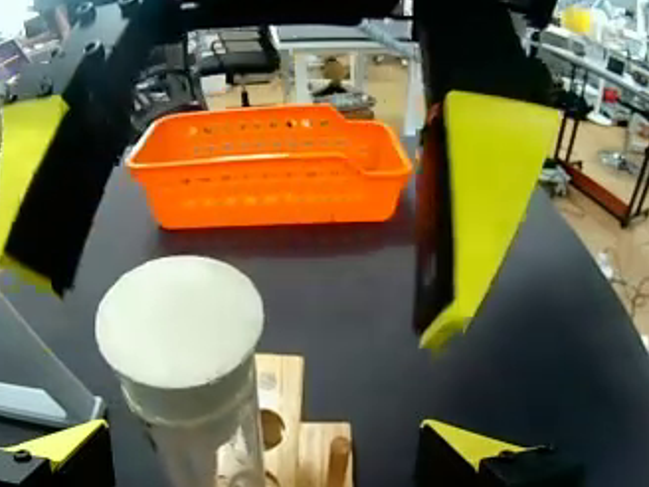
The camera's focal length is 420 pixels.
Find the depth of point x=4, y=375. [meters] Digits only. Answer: 0.275
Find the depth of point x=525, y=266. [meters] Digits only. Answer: 0.406
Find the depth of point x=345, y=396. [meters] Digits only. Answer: 0.286
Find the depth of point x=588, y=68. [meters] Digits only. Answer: 1.844
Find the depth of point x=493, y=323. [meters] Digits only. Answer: 0.343
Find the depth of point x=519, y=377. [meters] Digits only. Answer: 0.297
